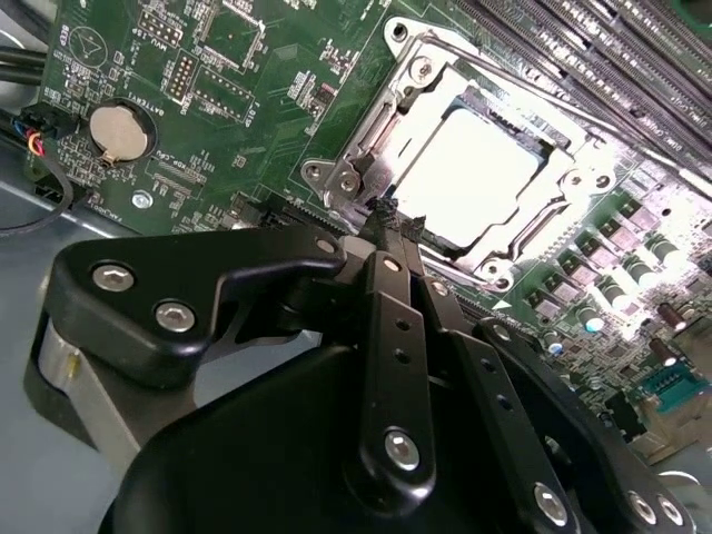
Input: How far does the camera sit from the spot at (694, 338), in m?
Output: 0.200m
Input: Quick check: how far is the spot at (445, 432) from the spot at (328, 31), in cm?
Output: 12.4cm
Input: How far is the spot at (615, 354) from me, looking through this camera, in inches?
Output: 8.3in
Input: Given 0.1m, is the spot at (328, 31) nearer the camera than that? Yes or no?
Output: No
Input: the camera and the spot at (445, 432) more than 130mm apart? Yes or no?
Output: No
